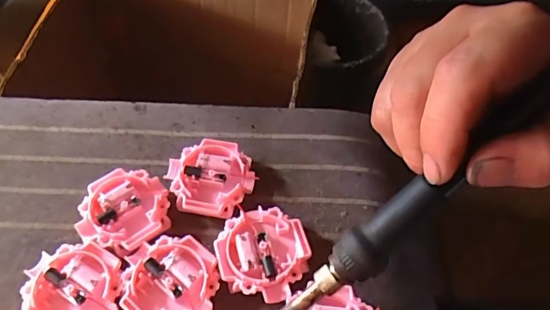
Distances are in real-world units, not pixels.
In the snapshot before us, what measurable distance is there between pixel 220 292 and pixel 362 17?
94.0cm

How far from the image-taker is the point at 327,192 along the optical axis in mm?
305

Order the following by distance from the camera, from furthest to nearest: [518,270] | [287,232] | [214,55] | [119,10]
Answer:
[214,55]
[119,10]
[518,270]
[287,232]

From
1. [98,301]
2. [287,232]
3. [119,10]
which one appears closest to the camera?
[98,301]

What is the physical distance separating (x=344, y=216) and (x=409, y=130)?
11.0 centimetres

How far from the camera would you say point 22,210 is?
0.967 ft

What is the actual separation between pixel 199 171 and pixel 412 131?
0.15 m

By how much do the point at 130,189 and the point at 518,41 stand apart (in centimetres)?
22.2

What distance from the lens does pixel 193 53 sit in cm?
84.5

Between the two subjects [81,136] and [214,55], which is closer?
[81,136]

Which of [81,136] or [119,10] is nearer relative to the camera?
[81,136]

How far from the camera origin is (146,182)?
0.970 ft

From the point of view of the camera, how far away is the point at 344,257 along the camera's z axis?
0.667ft

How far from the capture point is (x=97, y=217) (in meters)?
0.28

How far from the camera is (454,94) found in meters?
0.17

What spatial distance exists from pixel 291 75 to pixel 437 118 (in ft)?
2.38

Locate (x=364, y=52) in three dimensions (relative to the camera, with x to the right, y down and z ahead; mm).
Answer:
(220, -251, 1146)

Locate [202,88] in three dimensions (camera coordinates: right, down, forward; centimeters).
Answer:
(-14.1, -12.9, 90.5)

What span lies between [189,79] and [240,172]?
62.3 cm

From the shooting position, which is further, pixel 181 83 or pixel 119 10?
pixel 181 83

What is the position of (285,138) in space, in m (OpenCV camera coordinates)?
(0.008, -0.012, 0.328)

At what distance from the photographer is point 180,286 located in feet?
0.85

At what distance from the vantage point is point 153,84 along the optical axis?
2.877ft
